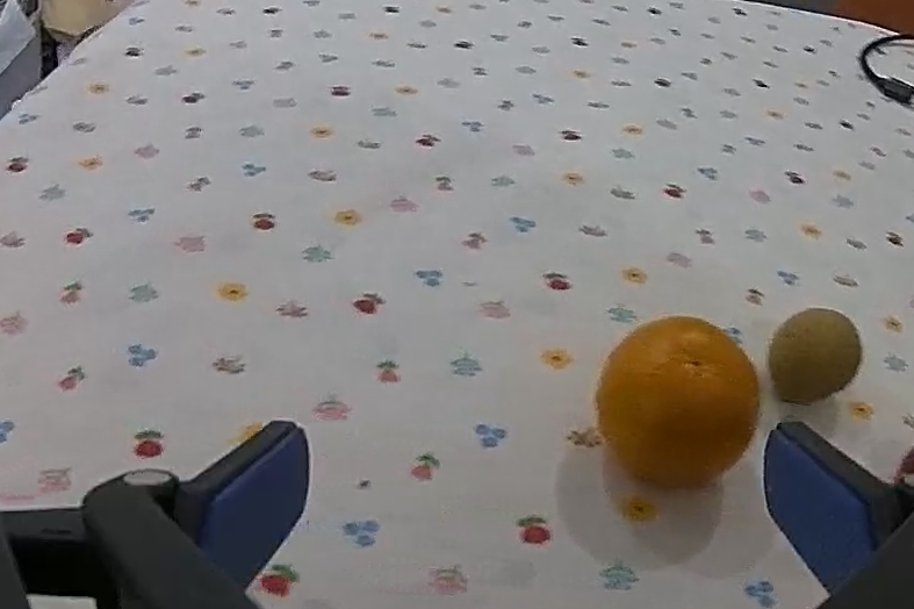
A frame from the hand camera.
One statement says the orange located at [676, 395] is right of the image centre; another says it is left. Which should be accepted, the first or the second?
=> the first
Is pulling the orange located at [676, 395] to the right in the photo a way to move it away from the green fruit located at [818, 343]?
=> no
